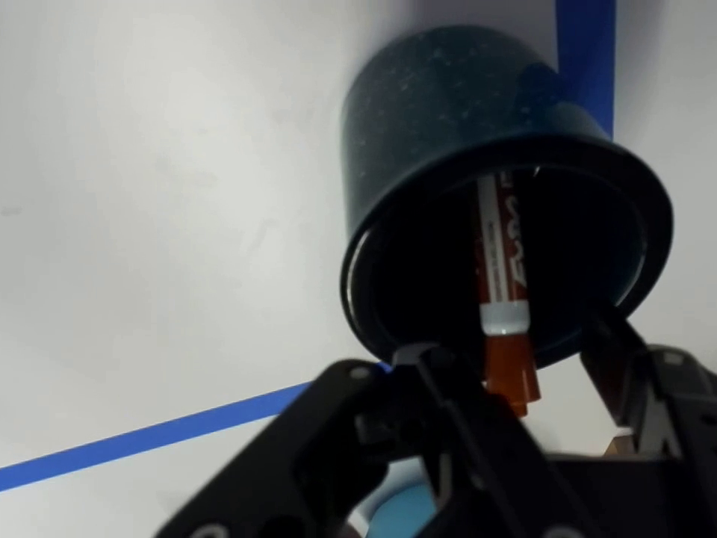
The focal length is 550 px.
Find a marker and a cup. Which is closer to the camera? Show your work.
Marker: at (503, 261), depth: about 18.5 cm
Cup: at (456, 96), depth: about 16.0 cm
Compare the depths: 16.0 < 18.5
Closer to the camera: cup
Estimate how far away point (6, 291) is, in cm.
25.6
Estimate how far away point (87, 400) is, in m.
0.318
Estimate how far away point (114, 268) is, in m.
0.258
